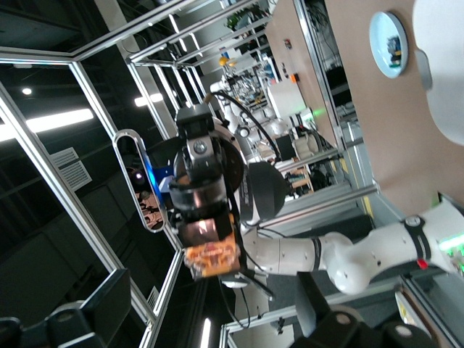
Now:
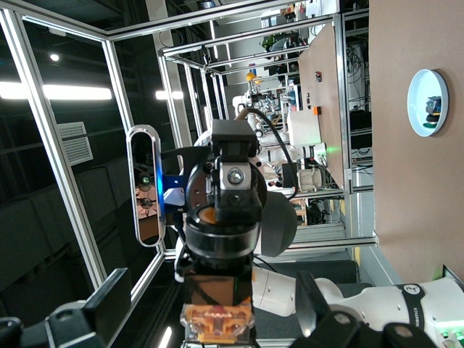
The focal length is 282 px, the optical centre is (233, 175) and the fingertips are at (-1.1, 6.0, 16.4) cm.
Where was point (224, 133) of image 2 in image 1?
[185, 117]
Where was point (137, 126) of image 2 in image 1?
[119, 132]
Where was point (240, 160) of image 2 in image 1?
[202, 134]
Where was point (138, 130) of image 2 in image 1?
[120, 135]
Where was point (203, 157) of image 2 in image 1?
[181, 145]
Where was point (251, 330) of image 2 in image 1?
[239, 258]
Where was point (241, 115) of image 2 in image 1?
[206, 100]
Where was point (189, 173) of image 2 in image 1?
[173, 160]
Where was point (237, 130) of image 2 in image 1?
[195, 112]
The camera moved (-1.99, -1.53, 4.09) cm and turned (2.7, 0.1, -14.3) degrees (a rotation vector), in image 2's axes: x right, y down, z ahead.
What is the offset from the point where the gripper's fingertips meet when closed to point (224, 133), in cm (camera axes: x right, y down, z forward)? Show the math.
Match in image 1: (185, 117)
Lens distortion: small
With the camera's turn undone = (185, 117) rotated by (-2.7, -0.1, 14.3) degrees = (199, 121)
Disparity in x = 199 - 224 = -25 px
Pixels from centre = 199 - 233 = -34 px
Depth = (focal length * move right - pixels from centre * move ahead) / disparity = (282 * (-1.99) - (-34) * 4.09) / (-25) = (-561.18 - (-139.06)) / (-25) = -422.12 / (-25) = 16.9 cm
Right of the camera = (x - centre x) * depth / focal length = (224 - 233) * 16.9 / 282 = -0.5 cm
Down from the camera = (y - centre y) * depth / focal length = (133 - 175) * 16.9 / 282 = -2.5 cm
Offset = (right, down, depth) - fingertips = (-0.5, -2.5, 16.9) - (-1.1, 6.0, 16.4) = (0.6, -8.5, 0.5) cm
Would the fingertips close on that exact spot? no
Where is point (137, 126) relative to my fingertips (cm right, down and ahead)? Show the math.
Match in image 1: (119, 132)
Lens distortion: small
With the camera's turn undone = (119, 132) rotated by (-2.7, -0.1, 14.3) degrees = (132, 119)
Disparity in y = 119 - 126 = -7 px, too small to triangulate
Depth ≈ 25.0 cm
Right of the camera = (x - centre x) * depth / focal length = (137 - 233) * 25.0 / 282 = -8.5 cm
Down from the camera = (y - centre y) * depth / focal length = (126 - 175) * 25.0 / 282 = -4.3 cm
Offset = (right, down, depth) - fingertips = (-8.5, -4.3, 25.0) - (-1.1, 6.0, 16.4) = (-7.4, -10.3, 8.6) cm
Would the fingertips close on that exact spot? no
